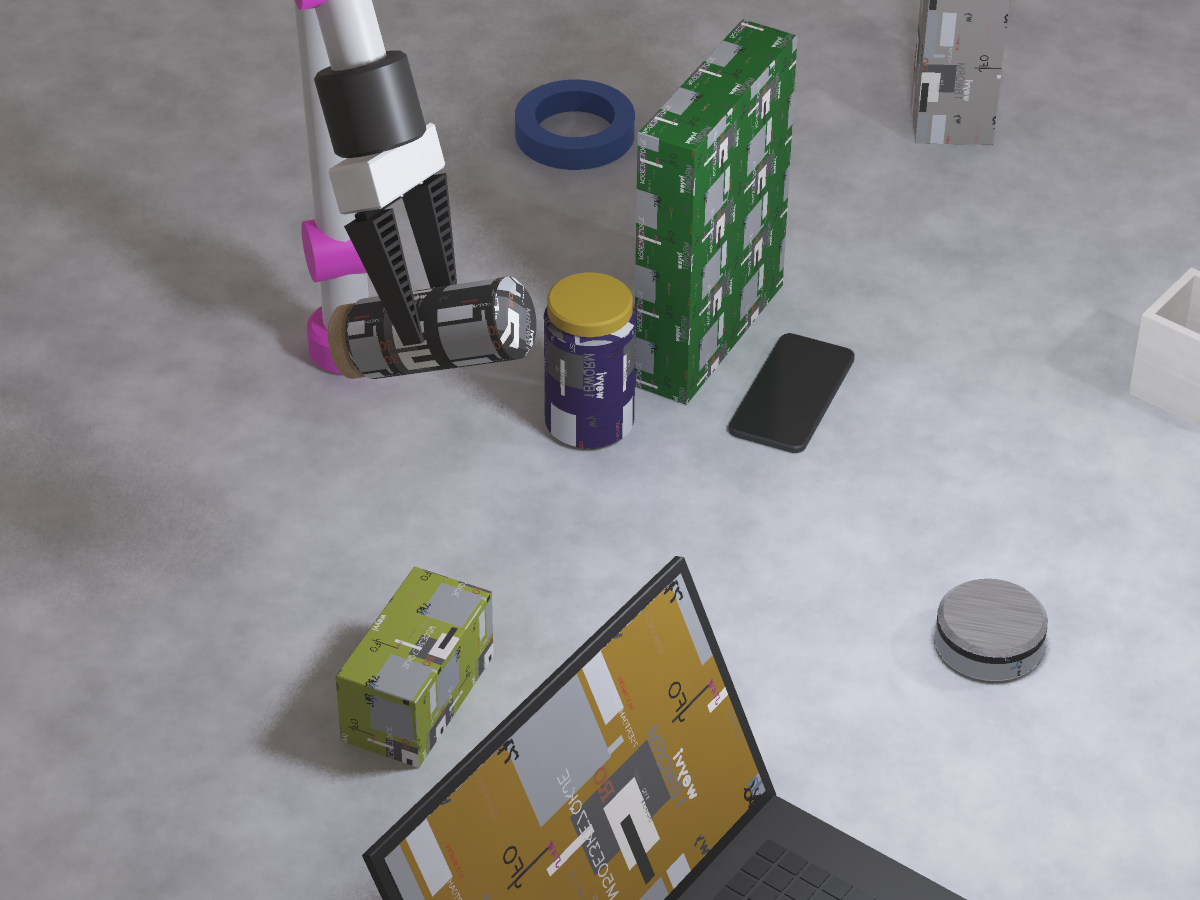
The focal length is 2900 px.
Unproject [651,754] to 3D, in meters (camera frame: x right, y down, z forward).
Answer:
(0.036, 0.213, 2.030)

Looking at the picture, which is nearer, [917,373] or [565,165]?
[917,373]

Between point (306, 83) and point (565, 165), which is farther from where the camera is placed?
point (565, 165)

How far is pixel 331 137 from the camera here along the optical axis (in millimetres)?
2071

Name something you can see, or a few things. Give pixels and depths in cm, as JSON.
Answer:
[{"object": "jar", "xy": [445, 328], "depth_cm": 208.6}, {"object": "can", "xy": [991, 629], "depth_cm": 222.8}]

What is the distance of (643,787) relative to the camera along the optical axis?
2026 millimetres

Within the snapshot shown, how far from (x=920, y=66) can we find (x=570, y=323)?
1.840ft

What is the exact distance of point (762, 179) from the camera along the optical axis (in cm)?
245.9

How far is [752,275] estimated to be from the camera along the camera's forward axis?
2517 millimetres

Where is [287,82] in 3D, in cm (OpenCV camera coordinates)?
(-30.5, -35.9, 283.2)

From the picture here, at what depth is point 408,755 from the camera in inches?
85.07

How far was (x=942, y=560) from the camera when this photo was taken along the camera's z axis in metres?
2.335

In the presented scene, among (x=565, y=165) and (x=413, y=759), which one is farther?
(x=565, y=165)

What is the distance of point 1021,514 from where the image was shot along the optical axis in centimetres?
237.6

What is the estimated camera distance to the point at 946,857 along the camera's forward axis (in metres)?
2.104

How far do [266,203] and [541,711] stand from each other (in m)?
0.884

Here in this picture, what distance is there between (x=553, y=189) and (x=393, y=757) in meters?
0.722

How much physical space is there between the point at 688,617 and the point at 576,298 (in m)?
0.405
